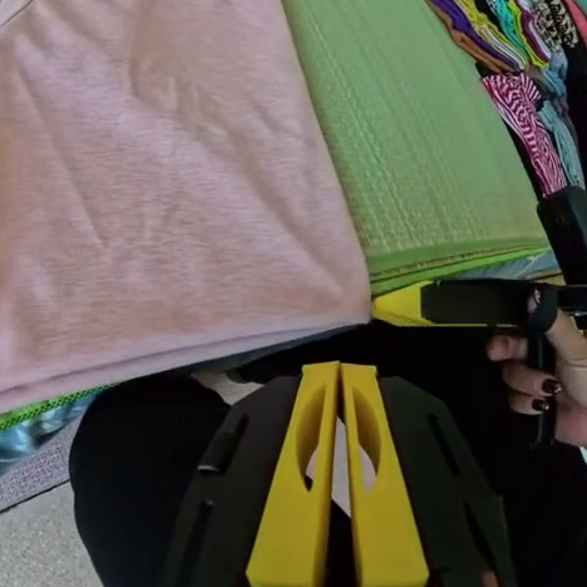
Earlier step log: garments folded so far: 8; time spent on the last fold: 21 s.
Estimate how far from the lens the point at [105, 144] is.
Approx. 29.3 cm
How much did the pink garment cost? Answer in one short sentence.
I can't tell the garment's price from the photo.
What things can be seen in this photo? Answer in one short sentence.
There is a pale pink garment, a green mat, a pile of colorful folded fabrics, black and yellow grippers, and a hand with dark nail polish.
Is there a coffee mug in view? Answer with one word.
No
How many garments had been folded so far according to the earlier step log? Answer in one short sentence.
The log says 8 garments had been folded so far.
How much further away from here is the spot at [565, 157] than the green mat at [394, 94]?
Approx. 71.6 cm
